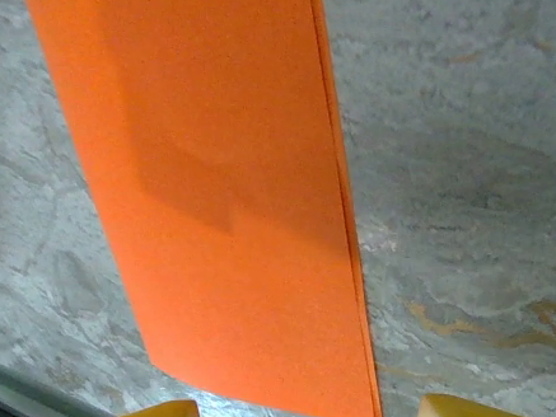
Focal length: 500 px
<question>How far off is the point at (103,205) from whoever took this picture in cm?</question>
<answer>16.6</answer>
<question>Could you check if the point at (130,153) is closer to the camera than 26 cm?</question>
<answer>yes</answer>
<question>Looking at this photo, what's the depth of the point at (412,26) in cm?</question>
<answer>8.8</answer>
